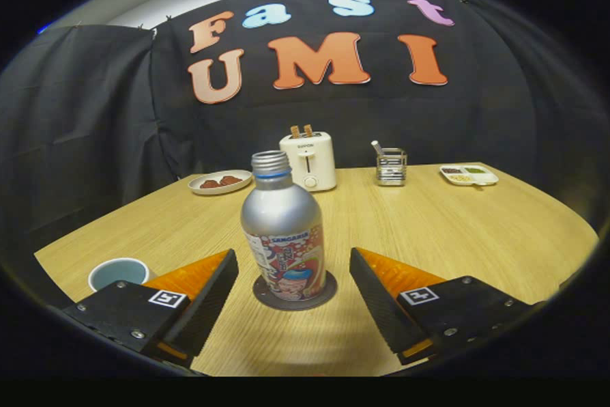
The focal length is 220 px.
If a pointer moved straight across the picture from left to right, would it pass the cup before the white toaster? yes
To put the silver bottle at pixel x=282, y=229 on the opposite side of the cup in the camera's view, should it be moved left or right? left
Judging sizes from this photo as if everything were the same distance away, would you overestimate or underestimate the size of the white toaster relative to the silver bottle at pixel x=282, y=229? underestimate
